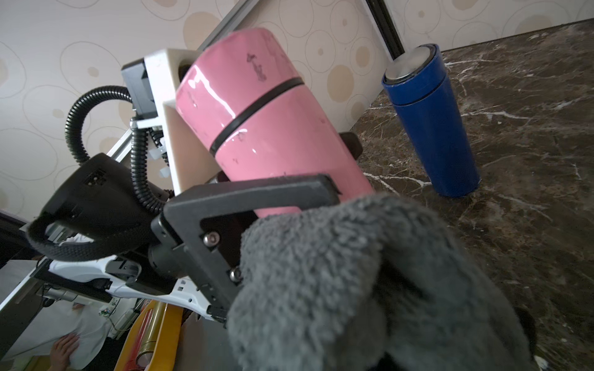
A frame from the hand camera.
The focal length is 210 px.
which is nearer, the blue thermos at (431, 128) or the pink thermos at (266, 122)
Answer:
It looks like the pink thermos is nearer.
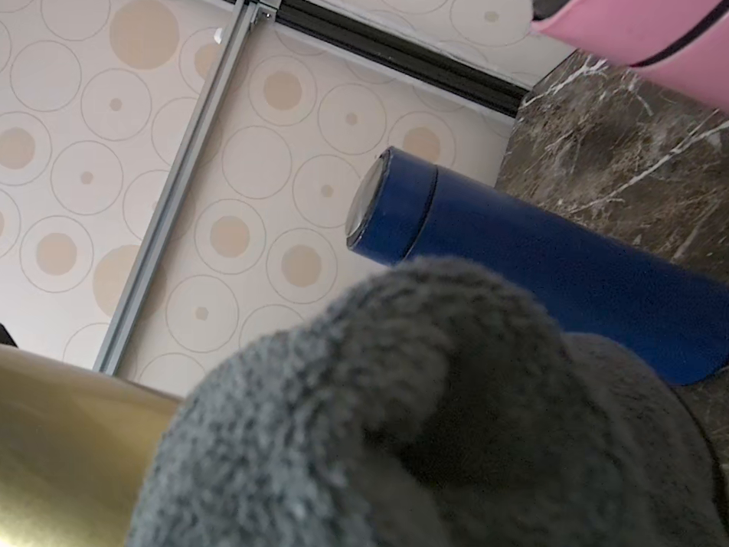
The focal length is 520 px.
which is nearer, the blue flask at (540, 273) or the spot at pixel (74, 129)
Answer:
It looks like the blue flask at (540, 273) is nearer.
